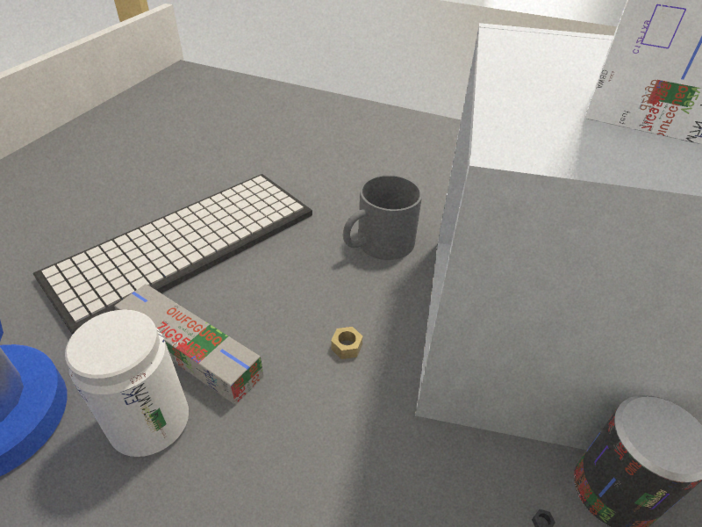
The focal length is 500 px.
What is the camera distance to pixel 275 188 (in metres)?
0.790

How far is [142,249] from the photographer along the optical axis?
2.221ft

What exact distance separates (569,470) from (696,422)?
128 millimetres

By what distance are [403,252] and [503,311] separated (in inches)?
12.15

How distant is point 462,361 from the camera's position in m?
0.450

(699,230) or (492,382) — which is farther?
(492,382)

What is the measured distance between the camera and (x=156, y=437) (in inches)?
18.46

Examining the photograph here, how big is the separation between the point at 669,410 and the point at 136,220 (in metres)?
0.696

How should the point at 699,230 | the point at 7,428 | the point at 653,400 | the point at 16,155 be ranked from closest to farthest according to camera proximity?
the point at 699,230 < the point at 653,400 < the point at 7,428 < the point at 16,155

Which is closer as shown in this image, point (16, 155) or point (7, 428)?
point (7, 428)

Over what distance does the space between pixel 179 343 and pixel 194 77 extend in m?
0.788

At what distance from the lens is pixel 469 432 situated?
20.21 inches

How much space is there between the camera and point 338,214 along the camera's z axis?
0.773 metres

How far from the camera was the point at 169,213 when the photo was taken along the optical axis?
741 millimetres

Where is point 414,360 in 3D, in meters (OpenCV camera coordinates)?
(0.073, 0.111, 0.577)

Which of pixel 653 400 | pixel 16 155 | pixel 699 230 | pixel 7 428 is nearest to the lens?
pixel 699 230

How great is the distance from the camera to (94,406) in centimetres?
42.3

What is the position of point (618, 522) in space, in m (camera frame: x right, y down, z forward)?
(0.232, 0.225, 0.436)

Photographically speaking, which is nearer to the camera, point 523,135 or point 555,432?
point 523,135

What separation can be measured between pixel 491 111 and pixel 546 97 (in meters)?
0.057

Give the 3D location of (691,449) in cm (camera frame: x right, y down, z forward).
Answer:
(26.4, 14.4, 38.9)

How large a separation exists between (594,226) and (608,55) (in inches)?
4.61

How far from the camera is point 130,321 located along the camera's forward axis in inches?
17.19
